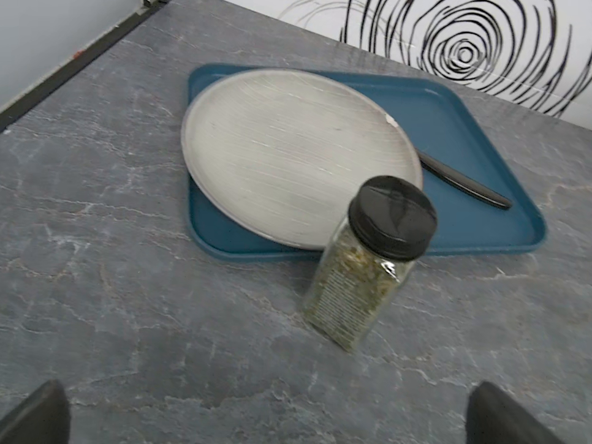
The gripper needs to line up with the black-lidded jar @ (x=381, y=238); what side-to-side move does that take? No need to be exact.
0.05 m right
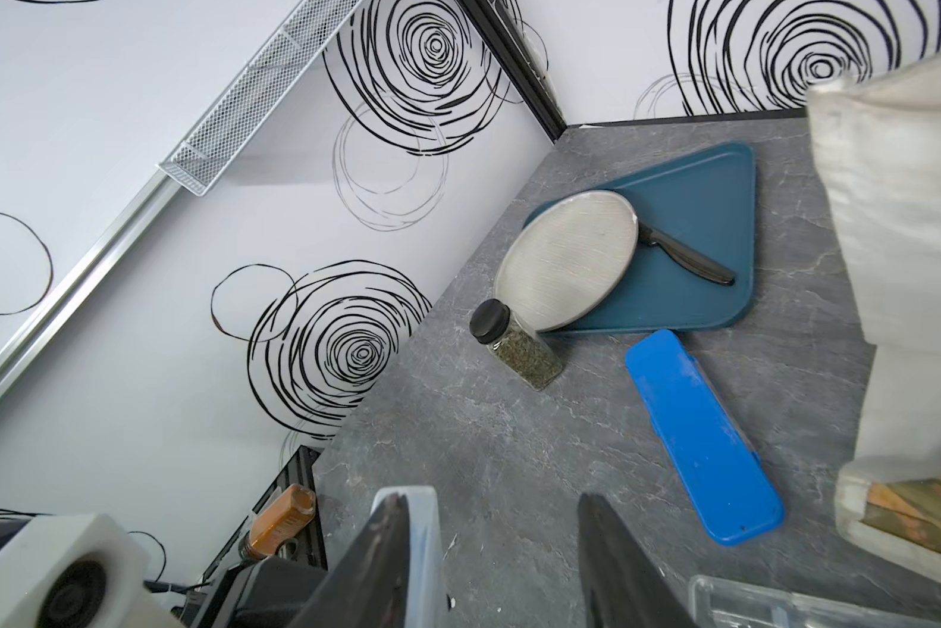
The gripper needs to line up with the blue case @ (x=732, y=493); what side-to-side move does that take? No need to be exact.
0.16 m right
